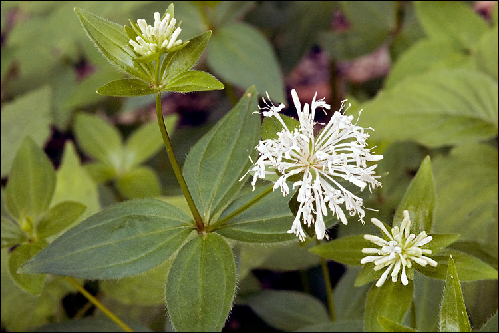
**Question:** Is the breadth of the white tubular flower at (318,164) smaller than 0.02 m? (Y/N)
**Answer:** N.

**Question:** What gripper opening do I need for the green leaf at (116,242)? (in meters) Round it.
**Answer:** 0.02

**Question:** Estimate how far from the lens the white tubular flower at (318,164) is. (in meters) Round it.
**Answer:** 0.20

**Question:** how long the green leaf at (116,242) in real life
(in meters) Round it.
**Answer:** 0.05

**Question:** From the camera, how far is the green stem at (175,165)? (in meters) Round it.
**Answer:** 0.21

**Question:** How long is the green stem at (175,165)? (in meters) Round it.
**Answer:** 0.04

